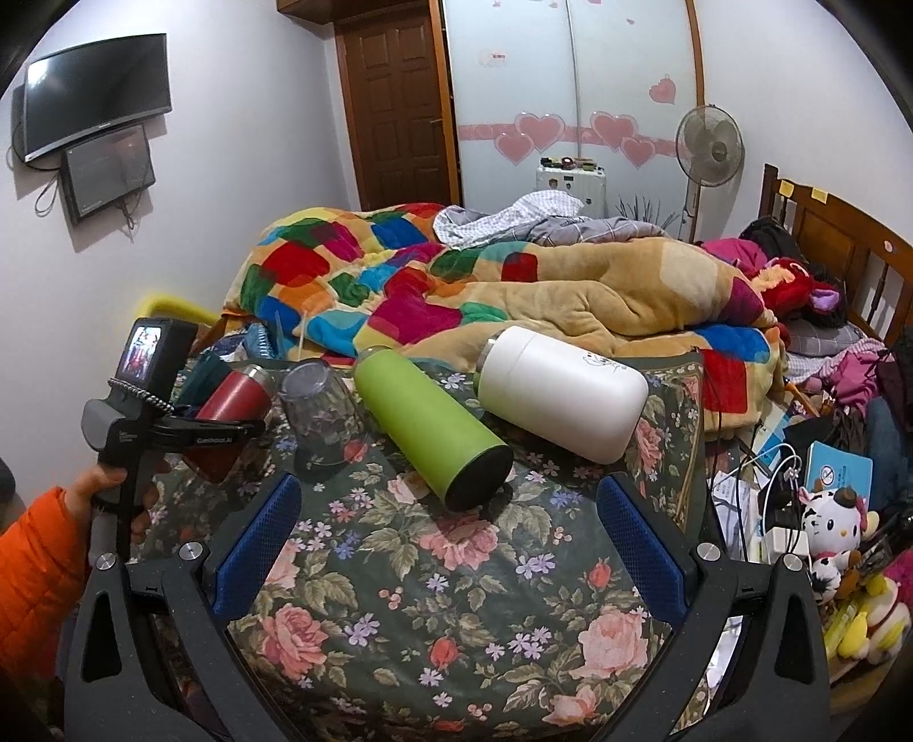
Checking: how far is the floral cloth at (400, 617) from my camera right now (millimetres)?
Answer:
The depth is 211 millimetres.
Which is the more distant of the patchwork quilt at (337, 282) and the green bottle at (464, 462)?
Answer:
It's the patchwork quilt.
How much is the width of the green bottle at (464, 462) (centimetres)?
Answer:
6 centimetres wide.
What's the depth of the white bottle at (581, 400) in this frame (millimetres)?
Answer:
Approximately 251 millimetres.
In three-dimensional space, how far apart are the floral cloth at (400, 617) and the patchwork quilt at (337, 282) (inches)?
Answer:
Looks like 30 inches.
